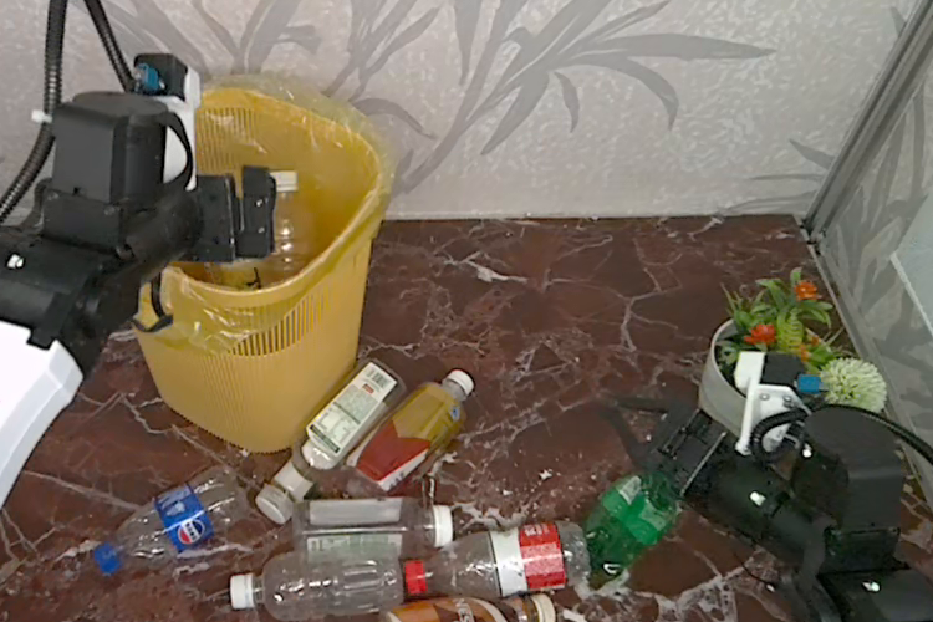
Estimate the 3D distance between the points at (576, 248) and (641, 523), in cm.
40.9
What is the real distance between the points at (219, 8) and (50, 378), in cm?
66.2
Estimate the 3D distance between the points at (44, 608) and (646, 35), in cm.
90.2
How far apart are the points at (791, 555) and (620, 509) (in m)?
0.27
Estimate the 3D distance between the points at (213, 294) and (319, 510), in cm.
29.1
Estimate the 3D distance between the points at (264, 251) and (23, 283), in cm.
21.5
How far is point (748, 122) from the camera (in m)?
1.16
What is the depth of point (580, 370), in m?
1.08
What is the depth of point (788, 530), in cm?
67.1
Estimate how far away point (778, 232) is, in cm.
122.5
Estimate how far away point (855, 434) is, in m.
0.63
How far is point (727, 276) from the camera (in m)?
1.18
